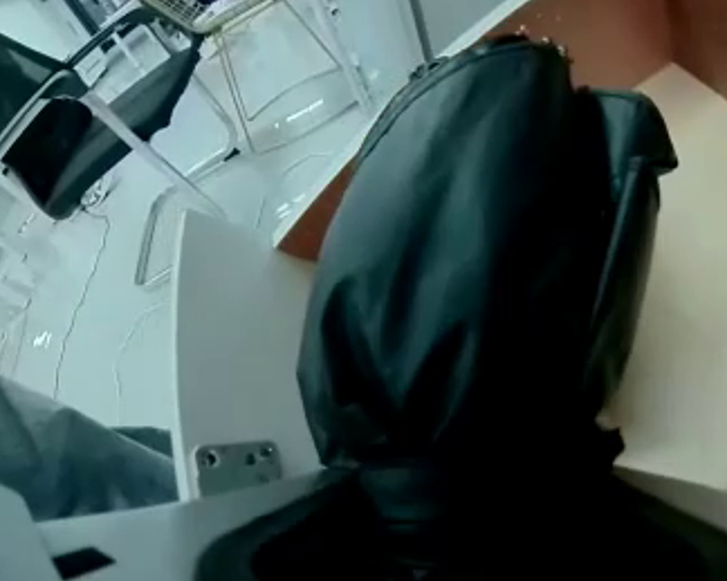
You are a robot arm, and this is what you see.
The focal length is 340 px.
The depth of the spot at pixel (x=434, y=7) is 14.9 inches.
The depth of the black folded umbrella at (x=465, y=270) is 2.8 inches.
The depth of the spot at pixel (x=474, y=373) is 2.8 inches.
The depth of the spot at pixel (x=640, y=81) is 5.5 inches.
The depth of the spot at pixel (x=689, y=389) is 4.0 inches.
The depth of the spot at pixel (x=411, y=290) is 3.1 inches.
